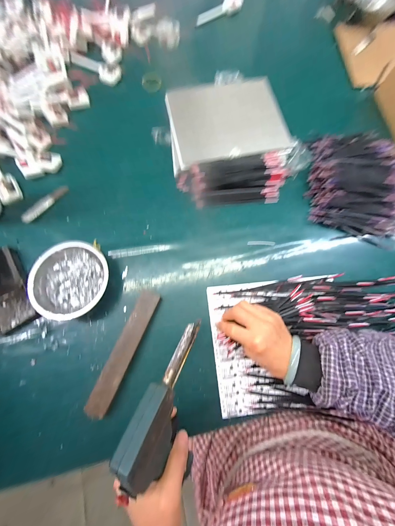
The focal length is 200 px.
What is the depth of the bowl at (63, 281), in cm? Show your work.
Endpoints: (27, 281), (108, 281)
Actual size: about 14.0 cm
Size in pixels = 108 - 27 = 81 px
Depth = focal length * actual size / size in pixels = 200 * 14.0 / 81 = 34.6 cm
